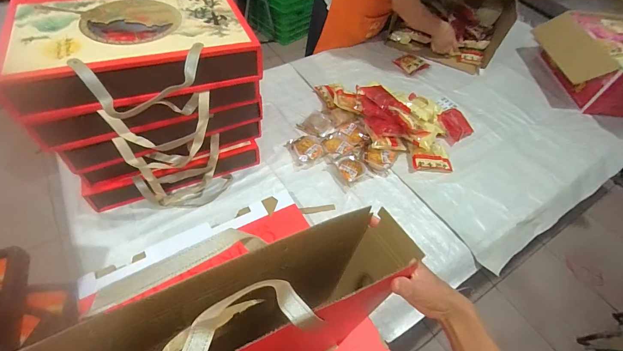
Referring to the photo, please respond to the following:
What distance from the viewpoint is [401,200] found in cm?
94.9

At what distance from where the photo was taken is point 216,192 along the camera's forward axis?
2.968ft

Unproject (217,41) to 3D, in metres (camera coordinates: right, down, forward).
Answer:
(-0.192, -0.271, 0.629)

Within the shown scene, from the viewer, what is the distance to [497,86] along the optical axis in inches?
54.53

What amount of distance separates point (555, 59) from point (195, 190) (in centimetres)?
159.5

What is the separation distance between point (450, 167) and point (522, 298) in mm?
978

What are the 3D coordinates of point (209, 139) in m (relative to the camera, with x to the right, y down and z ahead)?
(-0.266, -0.094, 0.809)

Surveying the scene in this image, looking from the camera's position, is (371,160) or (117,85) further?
(371,160)

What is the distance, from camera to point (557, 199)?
105.2cm

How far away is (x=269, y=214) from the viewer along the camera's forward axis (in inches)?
33.13

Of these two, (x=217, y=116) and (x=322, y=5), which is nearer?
(x=217, y=116)

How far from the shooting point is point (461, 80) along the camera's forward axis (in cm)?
139.3

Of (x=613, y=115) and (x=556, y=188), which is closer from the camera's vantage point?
(x=556, y=188)

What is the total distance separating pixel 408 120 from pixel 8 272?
1.10 meters

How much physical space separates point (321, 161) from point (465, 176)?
0.47 meters

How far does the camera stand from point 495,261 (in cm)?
90.8

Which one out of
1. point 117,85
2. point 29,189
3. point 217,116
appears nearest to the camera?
point 117,85

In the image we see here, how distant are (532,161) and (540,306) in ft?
2.67

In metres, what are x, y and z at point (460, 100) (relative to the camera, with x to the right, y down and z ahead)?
(0.586, -0.298, 1.282)

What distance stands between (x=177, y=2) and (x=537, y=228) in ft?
3.84

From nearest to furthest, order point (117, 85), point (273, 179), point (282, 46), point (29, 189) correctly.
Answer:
point (117, 85) → point (273, 179) → point (29, 189) → point (282, 46)

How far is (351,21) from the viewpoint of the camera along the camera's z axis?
1308 mm

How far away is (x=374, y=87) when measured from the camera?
43.11 inches
